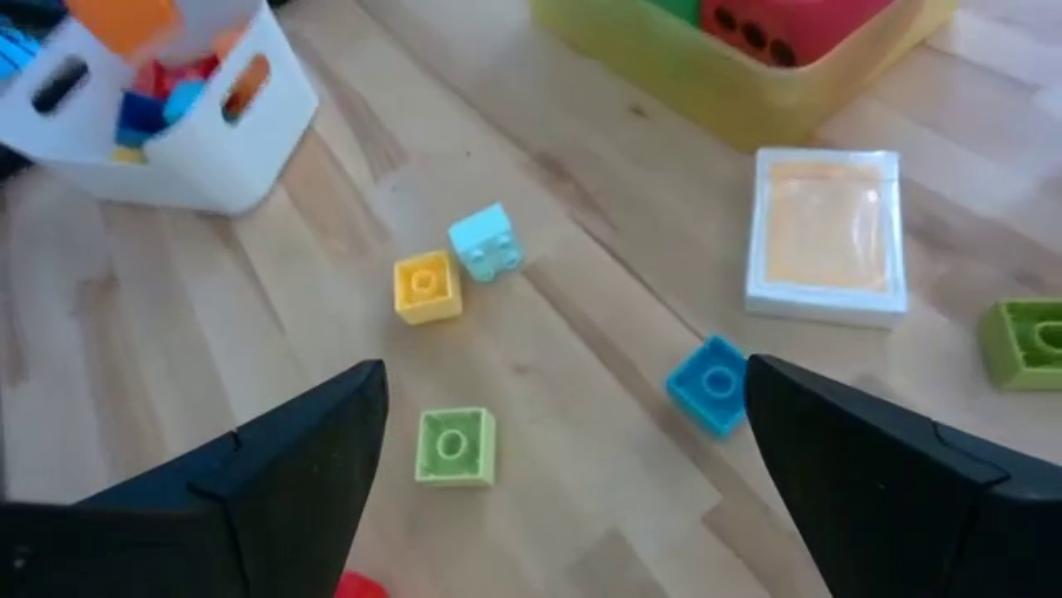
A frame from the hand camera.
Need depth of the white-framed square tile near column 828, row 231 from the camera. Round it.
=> 25 centimeters
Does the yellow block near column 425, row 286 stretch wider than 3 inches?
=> no
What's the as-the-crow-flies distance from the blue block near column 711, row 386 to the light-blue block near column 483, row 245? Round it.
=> 13 centimeters
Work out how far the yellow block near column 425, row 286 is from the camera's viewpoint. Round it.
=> 30 centimeters
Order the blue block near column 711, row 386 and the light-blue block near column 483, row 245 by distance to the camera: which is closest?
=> the blue block
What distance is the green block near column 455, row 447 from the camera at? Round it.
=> 25 centimeters
